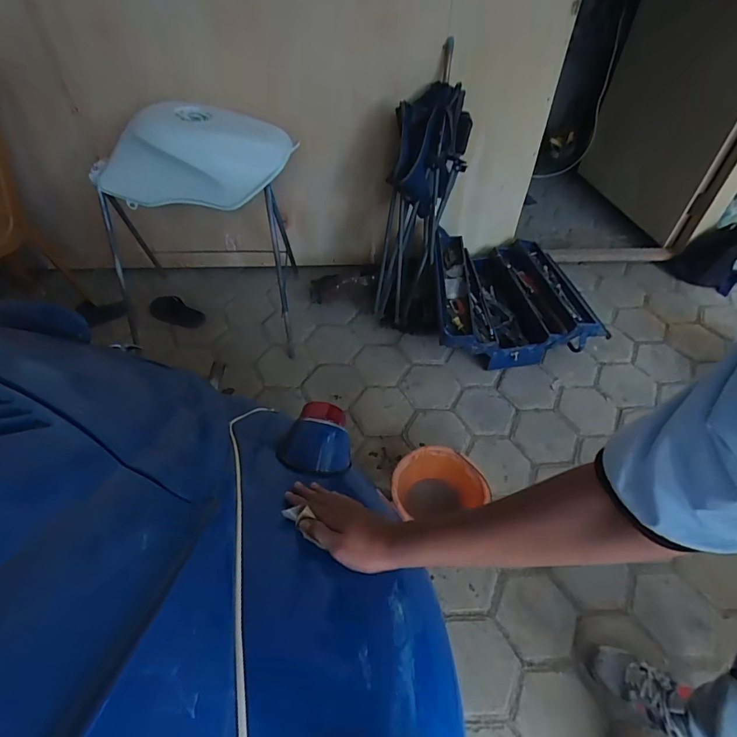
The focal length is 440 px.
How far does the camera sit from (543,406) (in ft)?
4.914

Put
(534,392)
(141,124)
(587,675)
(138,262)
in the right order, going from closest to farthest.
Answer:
(587,675), (141,124), (534,392), (138,262)

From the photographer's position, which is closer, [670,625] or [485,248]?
[670,625]

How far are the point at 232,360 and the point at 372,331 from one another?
0.567 meters

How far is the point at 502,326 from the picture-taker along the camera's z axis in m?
1.623

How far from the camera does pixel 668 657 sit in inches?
40.69

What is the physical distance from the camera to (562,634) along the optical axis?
1.055 meters

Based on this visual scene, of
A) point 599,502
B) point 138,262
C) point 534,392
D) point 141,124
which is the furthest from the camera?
point 138,262

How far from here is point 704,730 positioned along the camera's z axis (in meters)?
0.814

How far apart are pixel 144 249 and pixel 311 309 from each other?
761mm

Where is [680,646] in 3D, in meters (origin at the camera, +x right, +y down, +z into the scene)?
(0.741, 0.661, 1.038)

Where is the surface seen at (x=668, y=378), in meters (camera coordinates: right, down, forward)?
(1.079, 0.035, 1.574)

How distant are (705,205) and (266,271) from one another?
1912 millimetres

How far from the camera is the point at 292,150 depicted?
4.553 feet

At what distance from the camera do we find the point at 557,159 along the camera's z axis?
8.010 feet

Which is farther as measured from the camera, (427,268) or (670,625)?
(427,268)

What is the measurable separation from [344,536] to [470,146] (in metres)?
1.376

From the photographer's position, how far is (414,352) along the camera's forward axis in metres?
1.597

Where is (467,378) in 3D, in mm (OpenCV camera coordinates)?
(350, 36, 1548)

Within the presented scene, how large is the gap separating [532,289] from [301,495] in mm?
1414

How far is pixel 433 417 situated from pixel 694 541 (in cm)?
115.4

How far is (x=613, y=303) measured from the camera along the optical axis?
1843 mm

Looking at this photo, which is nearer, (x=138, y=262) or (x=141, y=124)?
(x=141, y=124)
